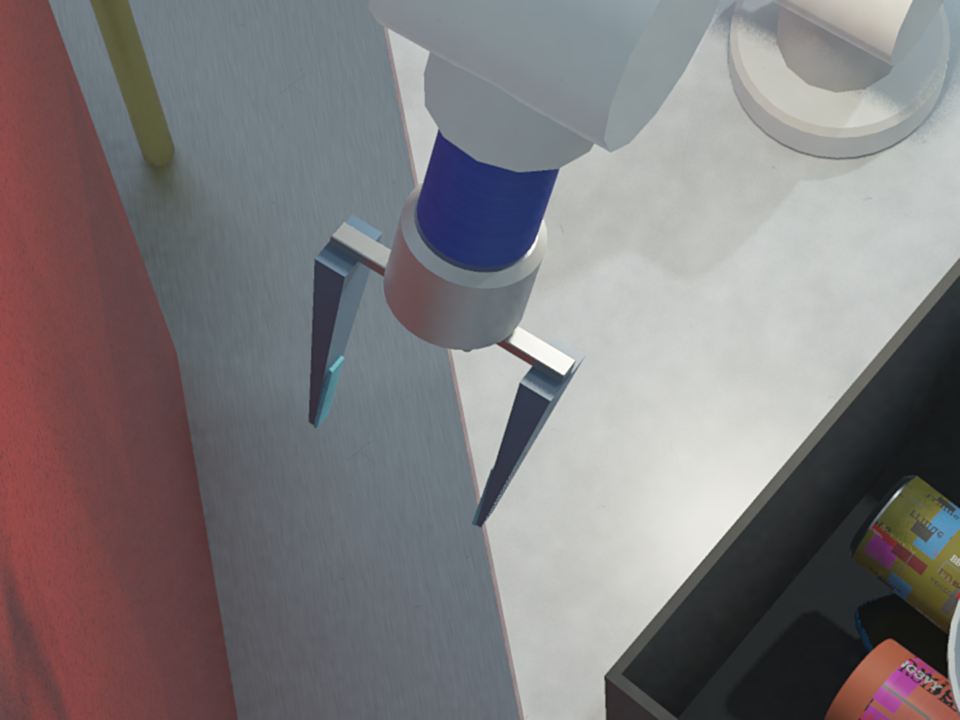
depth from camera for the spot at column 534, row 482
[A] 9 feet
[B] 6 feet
B

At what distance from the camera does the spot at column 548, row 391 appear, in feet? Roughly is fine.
4 feet

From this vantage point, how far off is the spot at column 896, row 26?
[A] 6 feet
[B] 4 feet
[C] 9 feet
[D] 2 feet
A

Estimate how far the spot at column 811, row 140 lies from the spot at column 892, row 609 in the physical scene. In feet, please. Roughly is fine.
1 foot

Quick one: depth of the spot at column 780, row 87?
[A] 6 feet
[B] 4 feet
A

